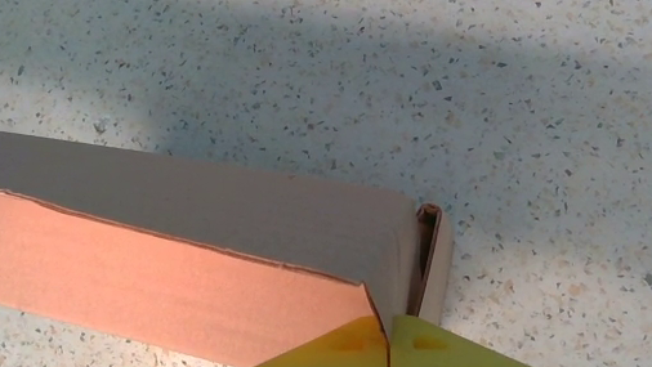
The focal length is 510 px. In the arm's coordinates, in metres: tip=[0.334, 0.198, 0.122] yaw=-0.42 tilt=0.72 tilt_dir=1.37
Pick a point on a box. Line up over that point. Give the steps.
Box: pixel (230, 264)
Where the gripper would land: (442, 310)
Error right in the image ~ -0.029 m
Error up in the image ~ 0.016 m
Image right, in the arm's axes = (cos(yaw), sin(yaw)) = (cos(-0.42), sin(-0.42)) = (0.913, -0.408)
Image up, in the arm's axes = (-sin(yaw), cos(yaw)) = (0.408, 0.913)
Move = error right * image right + error up * image up = -0.029 * (0.913, -0.408) + 0.016 * (0.408, 0.913) = (-0.020, 0.026) m
Target = tip + move = (0.334, 0.198) + (-0.020, 0.026) = (0.314, 0.224) m
Length of the move = sqrt((-0.020)**2 + 0.026**2) = 0.033 m
Lined up before the move (within 0.02 m)? 0.033 >= 0.02, so no
